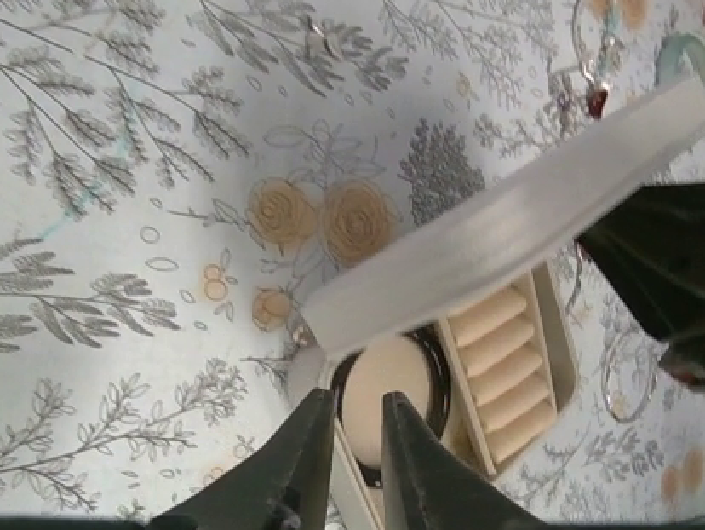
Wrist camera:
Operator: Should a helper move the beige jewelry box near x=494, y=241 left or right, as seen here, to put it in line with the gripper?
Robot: left
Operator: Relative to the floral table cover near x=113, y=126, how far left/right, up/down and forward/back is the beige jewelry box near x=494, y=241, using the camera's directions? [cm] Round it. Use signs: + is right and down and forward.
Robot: [12, 5, -5]
